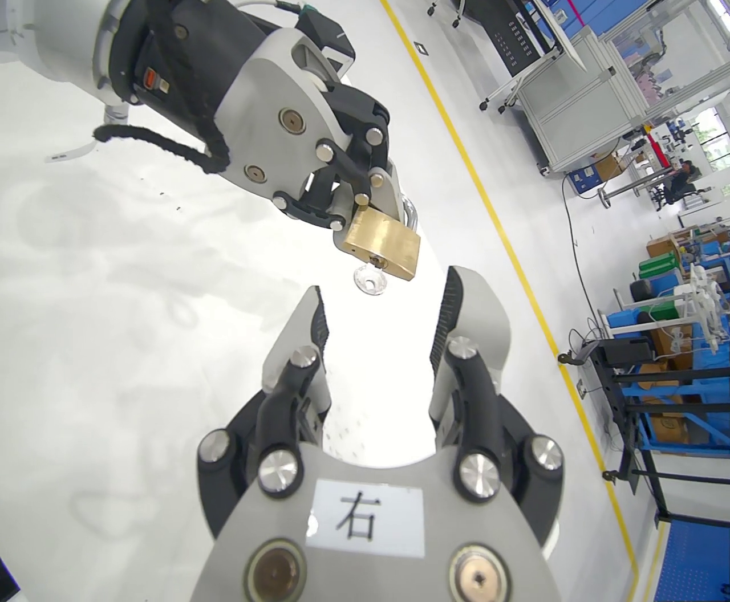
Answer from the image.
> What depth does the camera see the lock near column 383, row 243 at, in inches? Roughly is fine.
~6 in
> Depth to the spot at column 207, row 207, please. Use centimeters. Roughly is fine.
~31 cm
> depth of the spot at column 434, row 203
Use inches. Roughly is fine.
~65 in
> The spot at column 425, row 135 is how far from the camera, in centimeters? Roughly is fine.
~180 cm
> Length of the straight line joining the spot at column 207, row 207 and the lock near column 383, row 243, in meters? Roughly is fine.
~0.27 m
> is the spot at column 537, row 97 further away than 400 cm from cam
no
